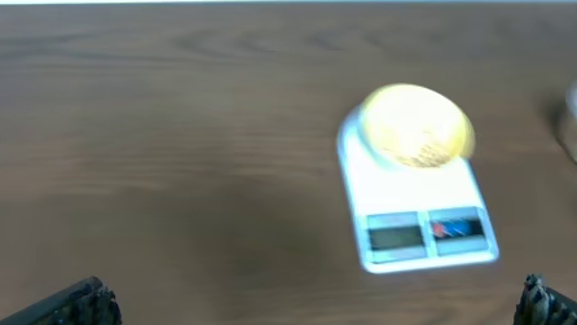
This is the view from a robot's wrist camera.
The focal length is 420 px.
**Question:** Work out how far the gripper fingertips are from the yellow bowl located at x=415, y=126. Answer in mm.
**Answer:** About 441 mm

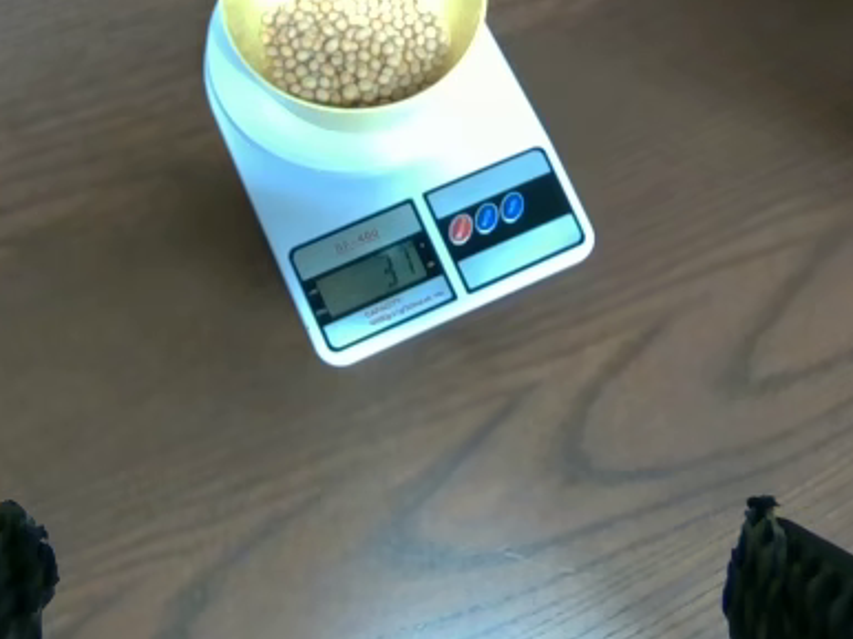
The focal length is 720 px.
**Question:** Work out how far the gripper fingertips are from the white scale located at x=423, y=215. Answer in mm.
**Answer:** About 275 mm

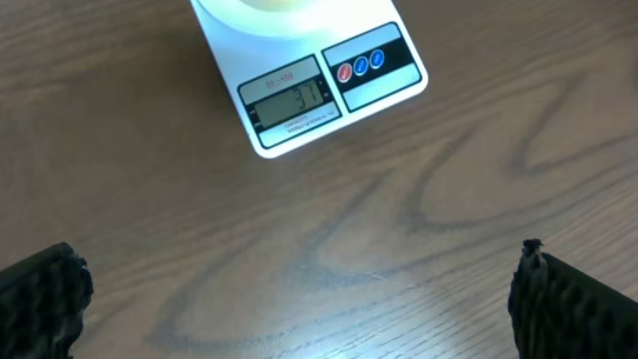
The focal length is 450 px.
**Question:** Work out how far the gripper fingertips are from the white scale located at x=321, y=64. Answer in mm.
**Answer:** About 274 mm

